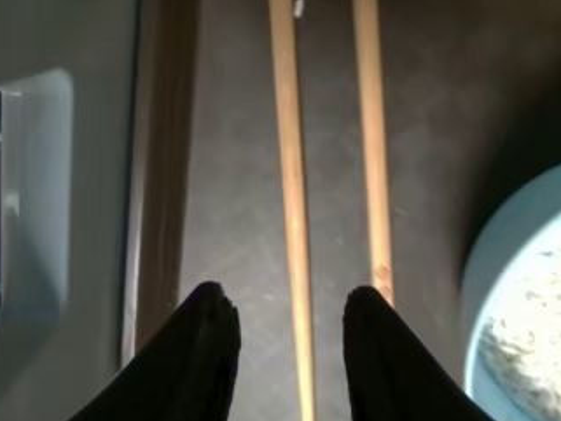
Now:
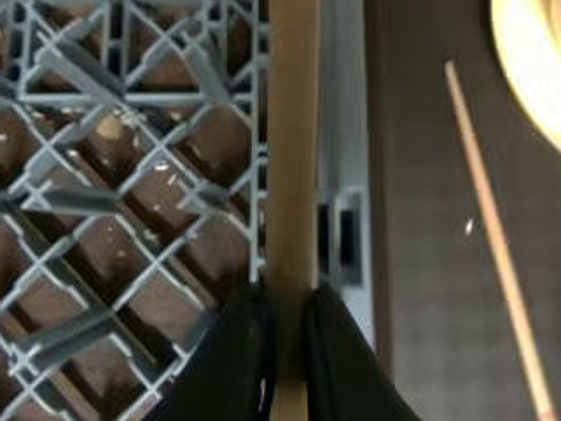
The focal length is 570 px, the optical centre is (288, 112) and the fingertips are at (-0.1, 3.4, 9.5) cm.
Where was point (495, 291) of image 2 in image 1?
[349, 103]
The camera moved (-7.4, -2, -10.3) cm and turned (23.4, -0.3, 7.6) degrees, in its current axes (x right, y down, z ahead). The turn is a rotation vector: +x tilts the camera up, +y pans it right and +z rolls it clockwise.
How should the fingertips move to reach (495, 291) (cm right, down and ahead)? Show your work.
In image 1: (349, 103)
Lens distortion: small
Without the rotation = (349, 103) rotated by (-23.4, 0.3, -7.6) degrees = (372, 338)
Shift in x = 372 - 495 = -123 px
Pixels from centre = 372 - 288 = 84 px
Depth = (focal length * move right - pixels from centre * move ahead) / shift = (570 * (-7.4) - 84 * (-10.3)) / (-123) = (-4218 - (-865.2)) / (-123) = -3352.8 / (-123) = 27.3 cm
Right of the camera = (x - centre x) * depth / focal length = (495 - 288) * 27.3 / 570 = 9.9 cm
Down from the camera = (y - centre y) * depth / focal length = (291 - 112) * 27.3 / 570 = 8.6 cm
From the fingertips = (right, down, depth) - fingertips = (9.9, 8.6, 27.3) - (-0.1, 3.4, 9.5) = (10.0, 5.2, 17.8) cm
If I closed now, would that point be between the fingertips? no
